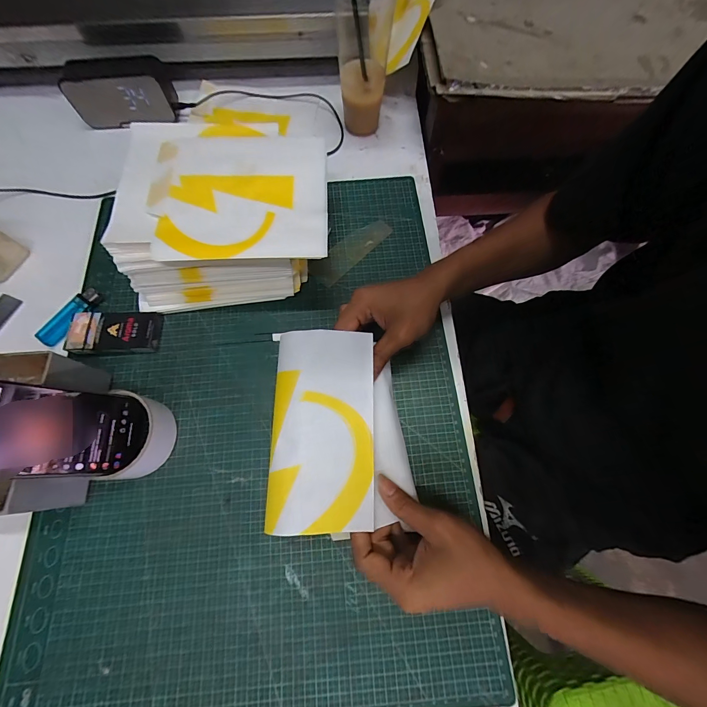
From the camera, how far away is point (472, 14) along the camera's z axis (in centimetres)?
47.8

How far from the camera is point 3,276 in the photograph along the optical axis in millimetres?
433

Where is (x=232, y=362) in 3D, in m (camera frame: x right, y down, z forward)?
(-0.143, 0.011, 0.390)

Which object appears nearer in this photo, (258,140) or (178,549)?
(178,549)

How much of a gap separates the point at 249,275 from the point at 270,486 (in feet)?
0.777

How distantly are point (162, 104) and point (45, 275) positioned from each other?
31.5cm

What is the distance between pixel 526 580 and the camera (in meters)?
0.257

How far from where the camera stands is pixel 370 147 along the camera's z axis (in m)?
0.506

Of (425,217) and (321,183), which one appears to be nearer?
(321,183)

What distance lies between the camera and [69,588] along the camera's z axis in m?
0.313

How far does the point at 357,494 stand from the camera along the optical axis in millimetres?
281

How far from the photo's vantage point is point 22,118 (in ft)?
1.832

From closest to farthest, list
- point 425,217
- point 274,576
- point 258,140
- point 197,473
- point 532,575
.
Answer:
point 532,575 < point 274,576 < point 197,473 < point 258,140 < point 425,217

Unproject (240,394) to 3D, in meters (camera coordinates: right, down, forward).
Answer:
(-0.129, 0.047, 0.377)

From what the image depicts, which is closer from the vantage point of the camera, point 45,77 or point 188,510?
point 188,510

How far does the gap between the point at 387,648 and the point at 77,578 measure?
299mm

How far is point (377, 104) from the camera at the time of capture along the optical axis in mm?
472

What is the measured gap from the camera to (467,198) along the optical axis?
3.114 ft

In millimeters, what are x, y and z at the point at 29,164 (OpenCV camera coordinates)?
(-510, -297, 518)

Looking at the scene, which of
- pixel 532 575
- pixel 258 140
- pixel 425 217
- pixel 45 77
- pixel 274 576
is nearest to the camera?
pixel 532 575

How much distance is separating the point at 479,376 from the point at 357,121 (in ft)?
1.410

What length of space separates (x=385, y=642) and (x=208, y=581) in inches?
6.81

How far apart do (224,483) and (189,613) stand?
4.41 inches
